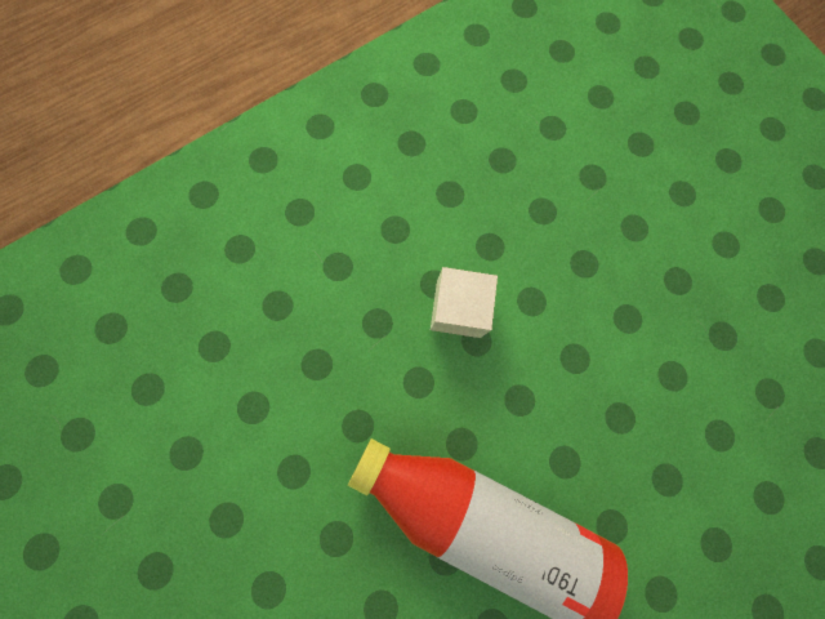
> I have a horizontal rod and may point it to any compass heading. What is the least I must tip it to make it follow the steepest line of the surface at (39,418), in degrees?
0
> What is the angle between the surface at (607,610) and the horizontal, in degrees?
11
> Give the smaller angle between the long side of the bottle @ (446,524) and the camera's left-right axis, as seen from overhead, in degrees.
27
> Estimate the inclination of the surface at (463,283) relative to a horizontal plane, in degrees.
0
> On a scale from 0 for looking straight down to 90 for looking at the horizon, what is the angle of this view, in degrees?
12
